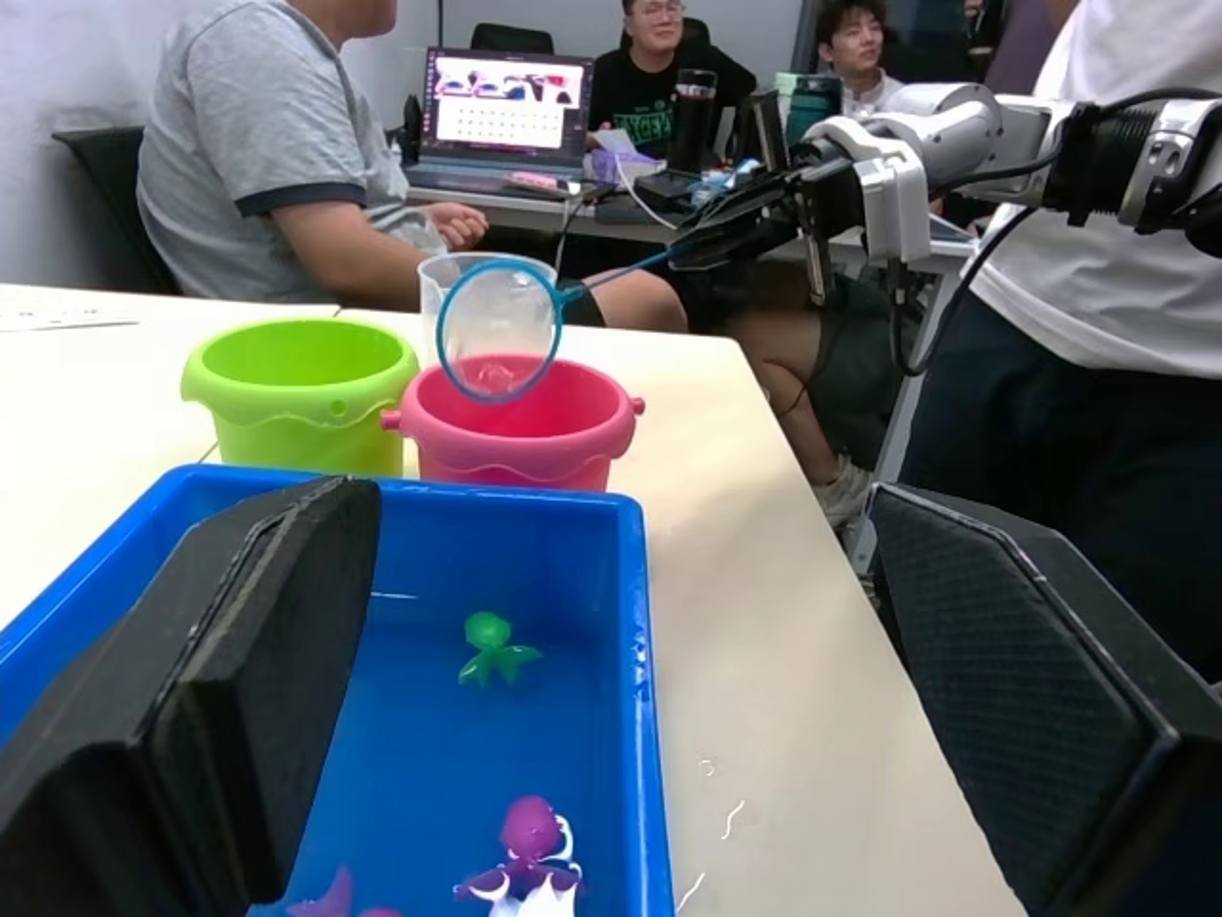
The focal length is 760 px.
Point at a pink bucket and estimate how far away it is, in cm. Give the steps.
Position in the image: (558, 438)
Endpoints: (384, 414), (634, 428)
Apparent span = √((634 - 384)² + (428 - 414)²) = 250 px
Physical span ≈ 12.0 cm
Distance from the camera = focal length × physical span / apparent span = 760 × 12.0 / 250 = 36.5 cm
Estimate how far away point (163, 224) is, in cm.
91.6
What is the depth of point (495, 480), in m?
0.334
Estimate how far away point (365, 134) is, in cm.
100.0
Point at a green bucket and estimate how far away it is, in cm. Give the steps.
Position in the image: (294, 390)
Endpoints: (182, 382), (398, 402)
Apparent span = √((398 - 182)² + (402 - 382)²) = 217 px
Physical span ≈ 10.6 cm
Distance from the camera = focal length × physical span / apparent span = 760 × 10.6 / 217 = 37.1 cm
